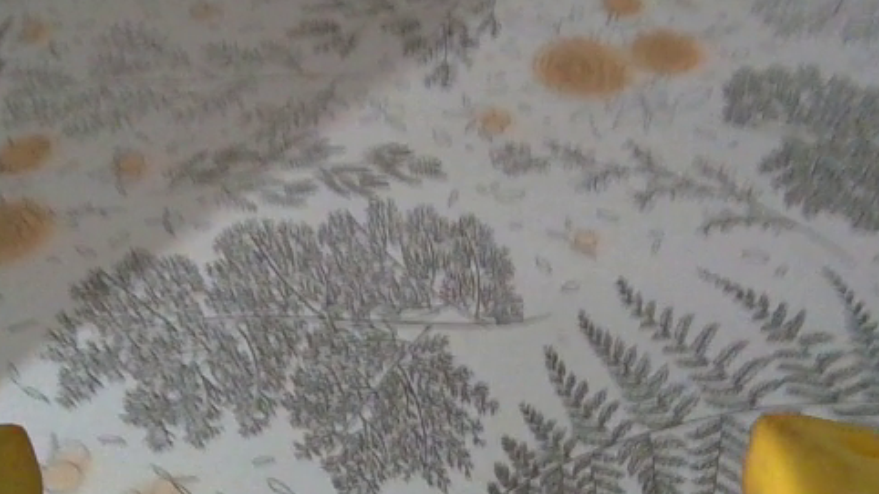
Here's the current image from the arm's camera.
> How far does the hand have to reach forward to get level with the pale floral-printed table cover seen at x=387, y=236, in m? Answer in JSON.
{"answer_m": 0.155}
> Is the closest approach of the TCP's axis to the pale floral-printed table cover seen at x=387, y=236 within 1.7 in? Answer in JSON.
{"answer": false}
